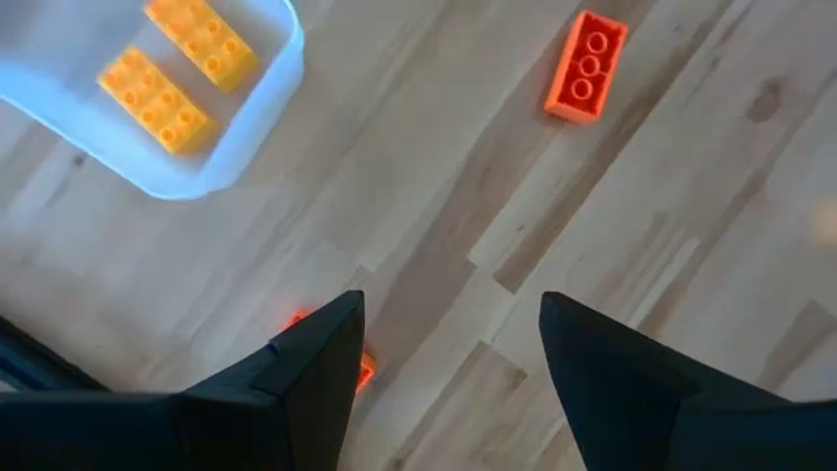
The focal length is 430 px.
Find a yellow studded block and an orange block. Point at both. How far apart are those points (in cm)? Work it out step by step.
Yellow studded block: pixel (135, 83), depth ≈ 26.3 cm
Orange block: pixel (585, 71), depth ≈ 28.6 cm
Offset in the image plane ≈ 29.1 cm
Depth offset = 28.6 - 26.3 = 2.3 cm
Distance = sqrt(offset in the image plane^2 + depth offset^2) = sqrt(29.1^2 + 2.3^2) = 29.2 cm
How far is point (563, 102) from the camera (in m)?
0.29
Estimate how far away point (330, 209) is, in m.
0.29
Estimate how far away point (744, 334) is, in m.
0.31
